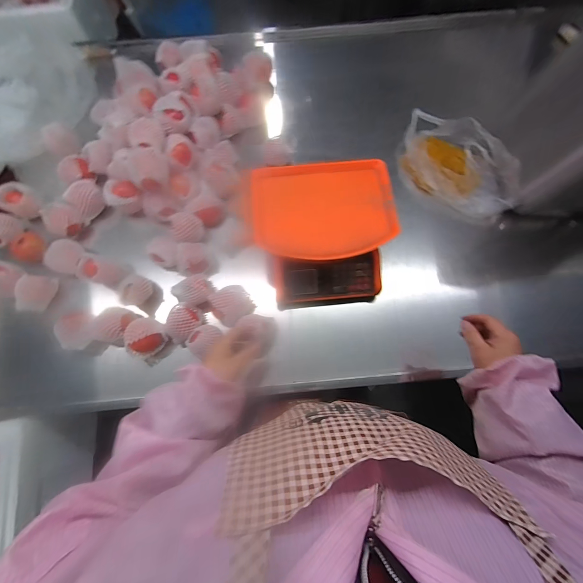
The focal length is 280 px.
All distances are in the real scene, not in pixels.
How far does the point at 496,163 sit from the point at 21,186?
3.652 ft

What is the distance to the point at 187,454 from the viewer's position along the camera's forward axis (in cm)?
33.7

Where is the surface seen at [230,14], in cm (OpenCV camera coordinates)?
(-43.5, -198.7, 200.6)

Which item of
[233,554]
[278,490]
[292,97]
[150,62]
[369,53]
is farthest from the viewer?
[292,97]

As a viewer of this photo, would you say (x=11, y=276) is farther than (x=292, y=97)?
No

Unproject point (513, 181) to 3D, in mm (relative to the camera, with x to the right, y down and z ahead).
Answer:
(494, -245, 623)

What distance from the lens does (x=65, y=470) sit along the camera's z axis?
0.586 meters

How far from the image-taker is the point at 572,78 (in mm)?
549

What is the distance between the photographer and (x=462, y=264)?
709 millimetres

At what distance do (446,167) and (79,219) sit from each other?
887mm

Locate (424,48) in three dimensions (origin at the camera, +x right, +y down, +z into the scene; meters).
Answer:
(0.571, -1.049, 1.204)

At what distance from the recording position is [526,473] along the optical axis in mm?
355

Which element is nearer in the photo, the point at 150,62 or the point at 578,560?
the point at 578,560

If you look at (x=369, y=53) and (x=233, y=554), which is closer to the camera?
(x=233, y=554)

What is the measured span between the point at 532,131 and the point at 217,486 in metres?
0.913

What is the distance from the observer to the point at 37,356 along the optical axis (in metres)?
0.996

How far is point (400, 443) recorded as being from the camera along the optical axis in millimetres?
255

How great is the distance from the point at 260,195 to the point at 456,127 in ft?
1.774

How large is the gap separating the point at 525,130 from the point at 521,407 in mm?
658

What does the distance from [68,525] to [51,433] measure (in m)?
0.418

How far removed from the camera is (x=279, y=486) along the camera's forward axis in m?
0.212

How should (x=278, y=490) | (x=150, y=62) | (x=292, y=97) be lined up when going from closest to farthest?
(x=278, y=490) < (x=150, y=62) < (x=292, y=97)

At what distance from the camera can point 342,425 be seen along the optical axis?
28.1cm
